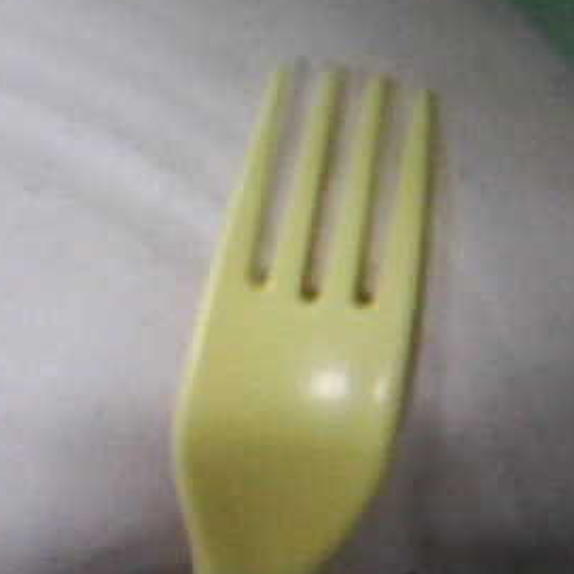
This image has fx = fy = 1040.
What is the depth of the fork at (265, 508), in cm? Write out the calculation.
Physical size ≈ 2.0 cm
Edge pixels: (179, 488), (352, 530)
Apparent size = sqrt((352 - 179)^2 + (530 - 488)^2) = 178 px
Depth = focal length * physical size / apparent size = 1040 * 2.0 / 178 = 11.7 cm
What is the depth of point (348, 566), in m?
0.12
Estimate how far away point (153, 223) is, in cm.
12.3
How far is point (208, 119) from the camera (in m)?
0.12
